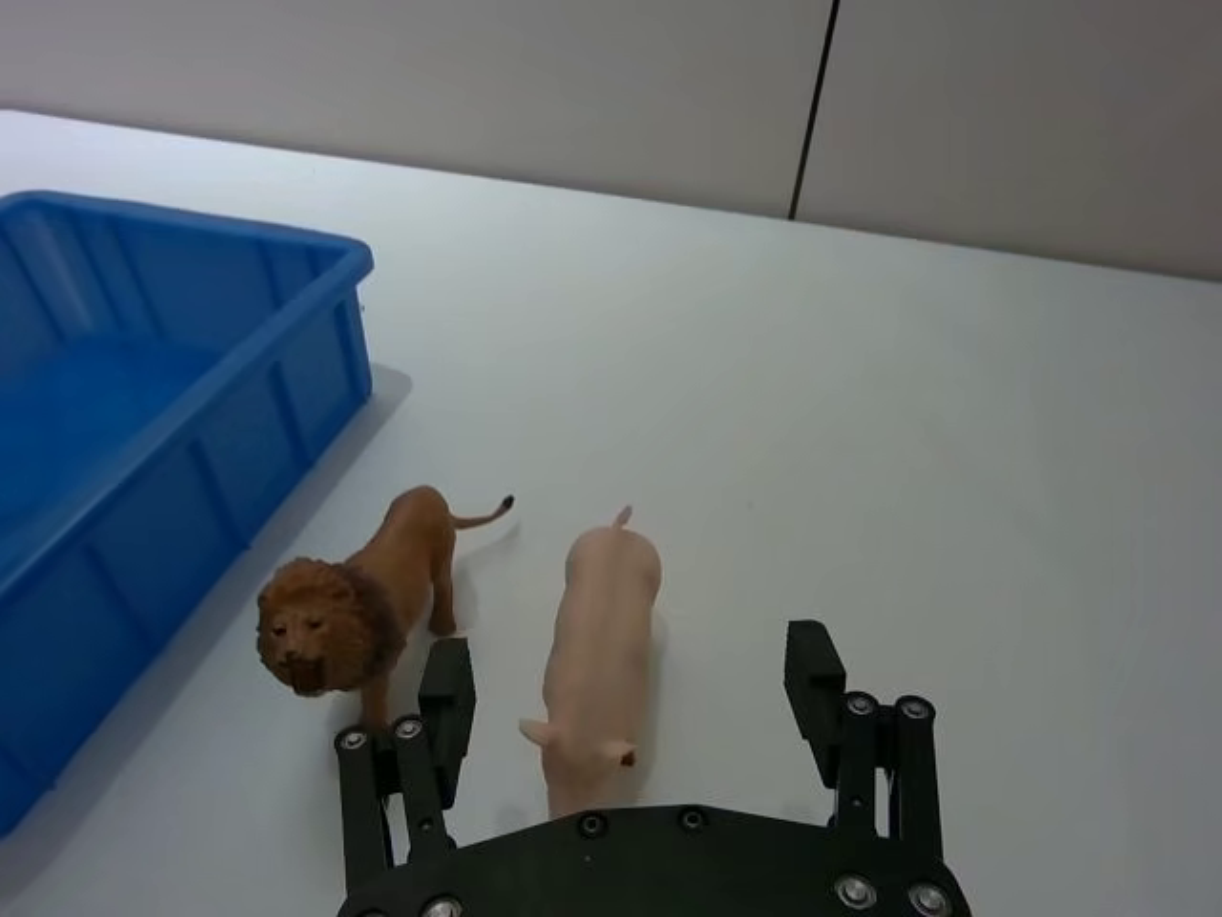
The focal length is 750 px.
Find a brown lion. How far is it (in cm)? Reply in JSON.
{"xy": [375, 593], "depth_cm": 19.6}
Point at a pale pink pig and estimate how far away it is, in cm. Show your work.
Location: (602, 639)
Edges: (549, 656), (651, 670)
Size in the image = √((651 - 549)² + (670 - 656)²) = 103 px
Actual size ≈ 3.0 cm
Depth = focal length · actual size / size in the image = 750 · 3.0 / 103 = 21.8 cm
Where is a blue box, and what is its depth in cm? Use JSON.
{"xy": [189, 237], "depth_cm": 32.6}
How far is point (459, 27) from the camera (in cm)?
49.7
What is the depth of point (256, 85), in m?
0.554
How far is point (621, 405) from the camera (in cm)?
36.0
